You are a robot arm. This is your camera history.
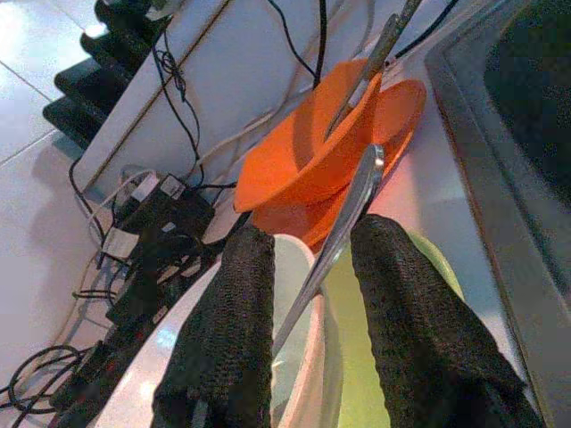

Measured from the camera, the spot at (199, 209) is 58.5 centimetres away.
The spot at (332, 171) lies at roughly 27.8 centimetres from the camera.
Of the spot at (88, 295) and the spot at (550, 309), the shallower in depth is the spot at (550, 309).
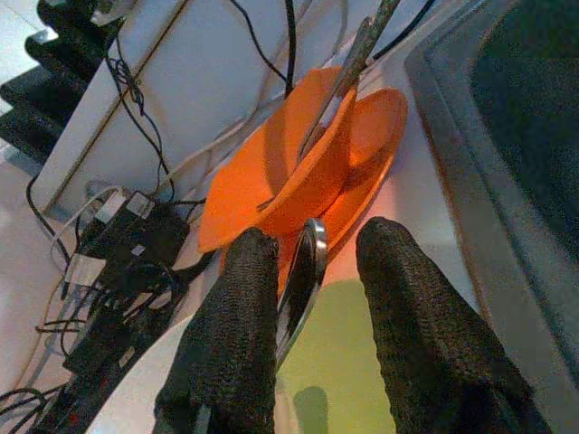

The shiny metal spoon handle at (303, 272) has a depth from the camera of 10.2 centimetres.
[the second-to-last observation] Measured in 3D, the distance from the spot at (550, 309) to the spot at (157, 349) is 20.4 centimetres.
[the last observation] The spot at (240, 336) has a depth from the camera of 6.3 centimetres.
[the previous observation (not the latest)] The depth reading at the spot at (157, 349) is 22.0 centimetres.
